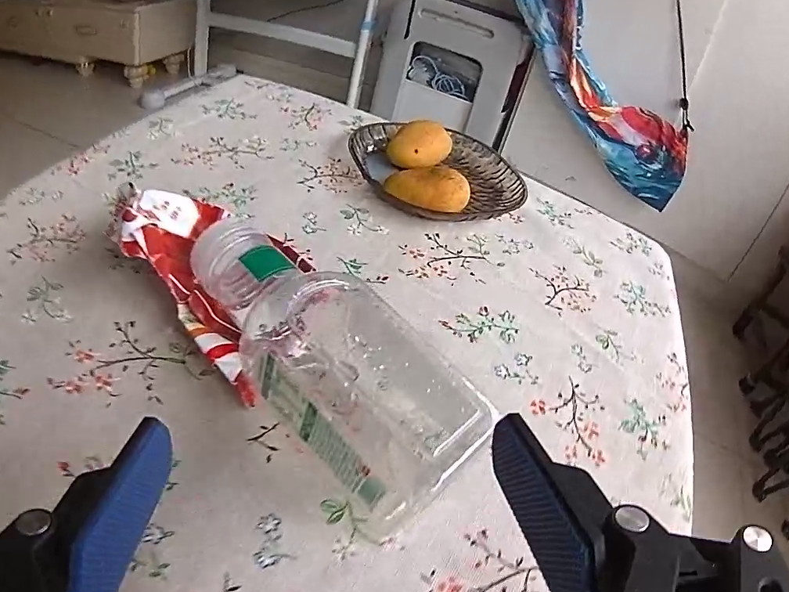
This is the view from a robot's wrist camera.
If a divider is placed between the red-and-white wrapper and the plastic bottle seen at (372,401), on which side of it in the image does the plastic bottle seen at (372,401) end up, left or right?
A: right
B: left
Answer: A
Seen from the camera, does reaching the red-and-white wrapper from its left put the hand between the plastic bottle seen at (372,401) and the red-and-white wrapper?
A: no
B: yes
Answer: A
